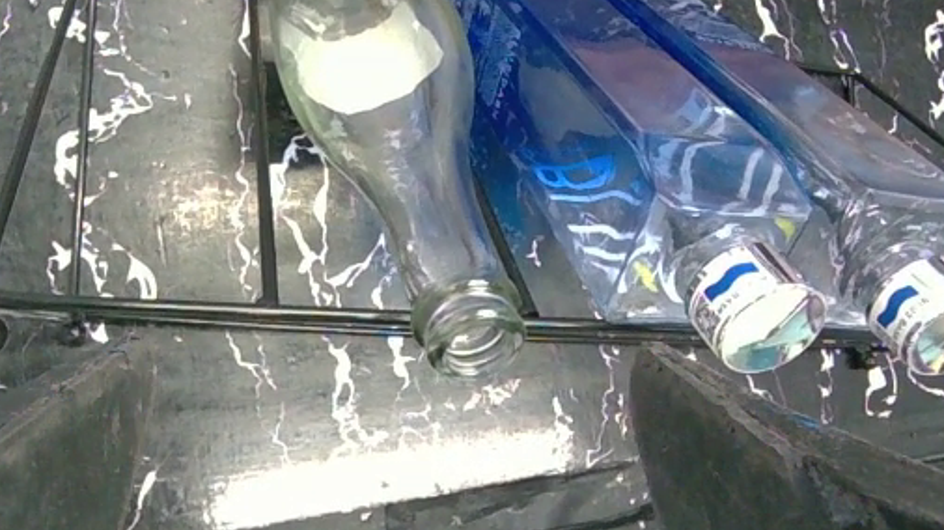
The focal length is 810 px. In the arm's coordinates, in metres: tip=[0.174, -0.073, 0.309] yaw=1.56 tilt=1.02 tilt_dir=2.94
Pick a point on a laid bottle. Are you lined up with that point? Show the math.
Laid bottle: pixel (670, 200)
Where the gripper would land, going straight down: (231, 352)
Error right in the picture ≈ 0.108 m
Error up in the picture ≈ 0.047 m
Picture right, in the arm's axes = (cos(yaw), sin(yaw)) = (cos(1.56), sin(1.56)) = (0.011, 1.000)
Picture up, in the arm's axes = (-sin(yaw), cos(yaw)) = (-1.000, 0.011)
Move = error right · picture right + error up · picture up = 0.108 · (0.011, 1.000) + 0.047 · (-1.000, 0.011) = (-0.046, 0.109) m
Target = tip + move = (0.174, -0.073) + (-0.046, 0.109) = (0.128, 0.036) m
Length of the move = √((-0.046)² + 0.109²) = 0.118 m
Lined up (within 0.02 m)? 0.118 ≥ 0.02, so no
